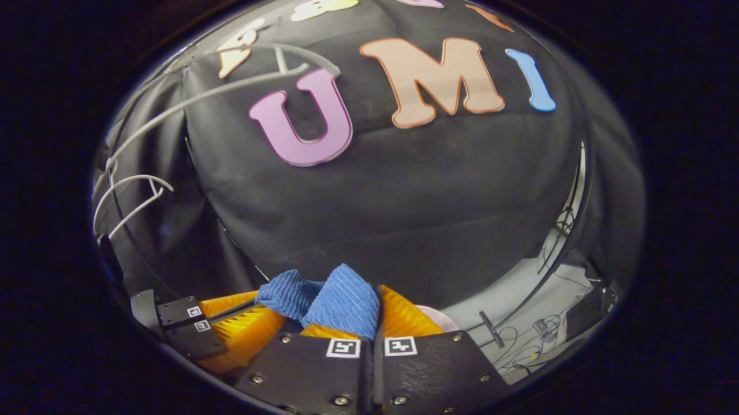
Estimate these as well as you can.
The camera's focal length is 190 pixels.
When point (273, 162) and point (477, 249) are compared by distance to the camera, the closer is point (273, 162).
As the crow flies, point (488, 231) to point (359, 314) is 64.0 cm.
From the viewpoint of this photo, point (488, 231) is 56.9 cm away.
As for point (325, 87) and point (321, 328), the farther away is point (325, 87).
Between point (230, 144) and point (359, 314), the lens is nearest to point (359, 314).
